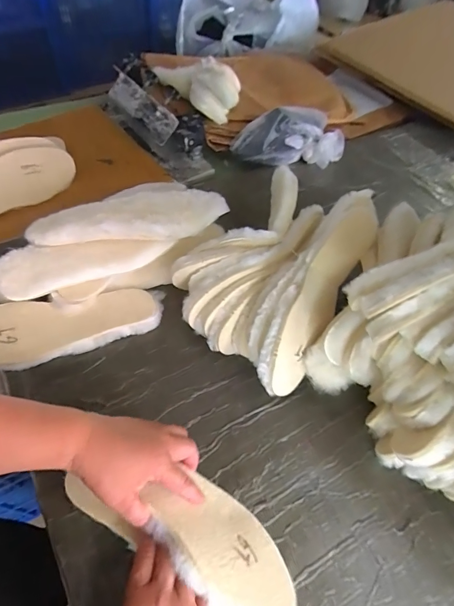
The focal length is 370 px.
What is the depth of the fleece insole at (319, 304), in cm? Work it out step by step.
Edges: (371, 189), (267, 391)
True size ≈ 31.6 cm
Apparent size = √((371 − 267)² + (391 − 189)²) = 227 px
Distance from the camera = focal length × true size ÷ apparent size = 370 × 31.6 ÷ 227 = 51.5 cm
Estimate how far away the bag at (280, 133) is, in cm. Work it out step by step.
Edges: (231, 144), (344, 149)
True size ≈ 24.5 cm
Apparent size = √((344 − 231)² + (149 − 144)²) = 113 px
Distance from the camera = focal length × true size ÷ apparent size = 370 × 24.5 ÷ 113 = 80.2 cm
